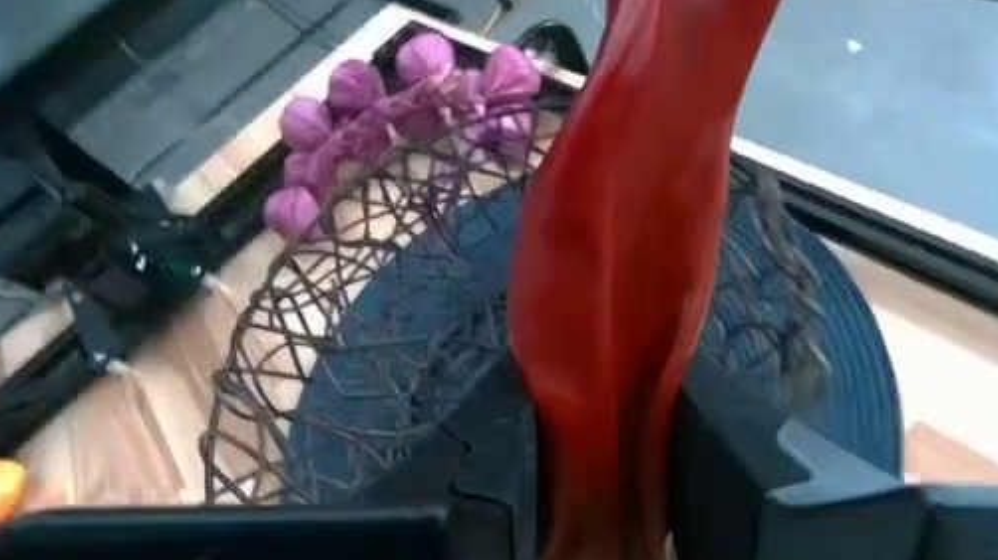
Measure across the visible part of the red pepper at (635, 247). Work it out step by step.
True size ≈ 2.6 cm
Opposite edges: (522, 222), (716, 265)
Size in pixels = √((716 − 522)² + (265 − 222)²) = 199 px
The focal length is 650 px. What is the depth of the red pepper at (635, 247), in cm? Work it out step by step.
Distance from the camera = focal length × true size / size in pixels = 650 × 2.6 / 199 = 8.5 cm
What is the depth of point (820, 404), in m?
0.331
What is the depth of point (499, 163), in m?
0.509
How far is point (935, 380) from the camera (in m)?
0.324
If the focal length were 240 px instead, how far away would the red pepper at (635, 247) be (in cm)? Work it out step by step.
Distance from the camera = focal length × true size / size in pixels = 240 × 2.6 / 199 = 3.1 cm
